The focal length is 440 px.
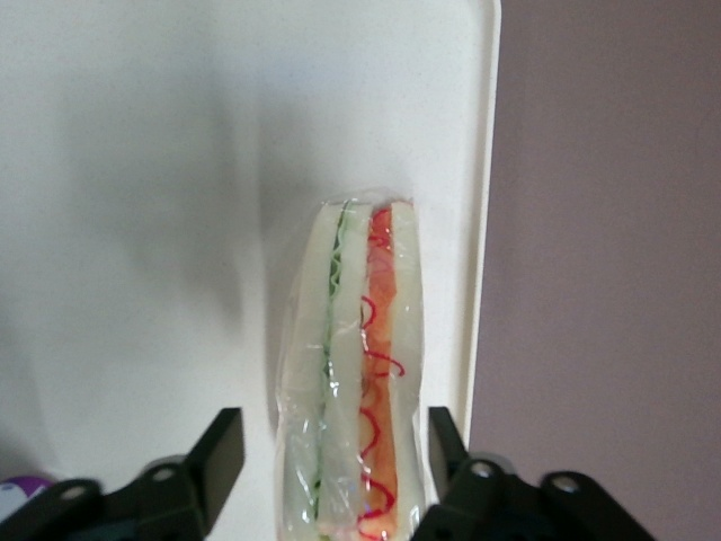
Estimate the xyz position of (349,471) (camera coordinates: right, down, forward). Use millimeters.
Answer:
(-5, 64, 137)

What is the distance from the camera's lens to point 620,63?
0.704ft

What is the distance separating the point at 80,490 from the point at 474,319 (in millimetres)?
181

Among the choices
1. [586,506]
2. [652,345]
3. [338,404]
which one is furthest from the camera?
[652,345]

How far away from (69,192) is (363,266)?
149mm

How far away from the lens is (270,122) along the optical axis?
209mm

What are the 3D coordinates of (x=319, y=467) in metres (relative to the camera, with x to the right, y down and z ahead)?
(-0.015, 0.063, 0.139)

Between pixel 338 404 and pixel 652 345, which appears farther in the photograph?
pixel 652 345

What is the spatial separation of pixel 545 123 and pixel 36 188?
252 millimetres

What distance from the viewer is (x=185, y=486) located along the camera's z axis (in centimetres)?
10.2

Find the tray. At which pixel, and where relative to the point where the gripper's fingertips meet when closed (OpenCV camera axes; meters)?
(135, 169), offset (-0.102, -0.102, 0.054)

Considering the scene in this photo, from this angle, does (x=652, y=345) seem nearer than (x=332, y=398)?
No

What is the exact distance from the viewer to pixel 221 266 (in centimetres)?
21.8

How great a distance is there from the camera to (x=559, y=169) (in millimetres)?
221

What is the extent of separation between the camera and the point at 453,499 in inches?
3.52

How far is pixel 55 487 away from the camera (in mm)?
98

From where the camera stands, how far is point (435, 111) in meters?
0.212

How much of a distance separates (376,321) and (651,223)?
0.164 meters
